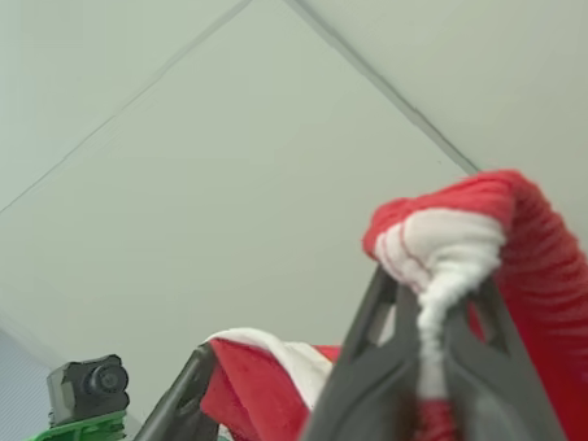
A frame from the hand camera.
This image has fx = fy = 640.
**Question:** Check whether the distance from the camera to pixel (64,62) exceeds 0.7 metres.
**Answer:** yes

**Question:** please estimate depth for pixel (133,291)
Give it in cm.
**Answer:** 137.9 centimetres

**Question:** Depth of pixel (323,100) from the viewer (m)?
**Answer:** 1.447 metres

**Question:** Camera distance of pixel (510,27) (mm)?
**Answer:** 1067 millimetres

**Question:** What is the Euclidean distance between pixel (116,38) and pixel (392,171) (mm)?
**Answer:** 652 millimetres

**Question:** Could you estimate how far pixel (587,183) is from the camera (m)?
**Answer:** 1.233 metres

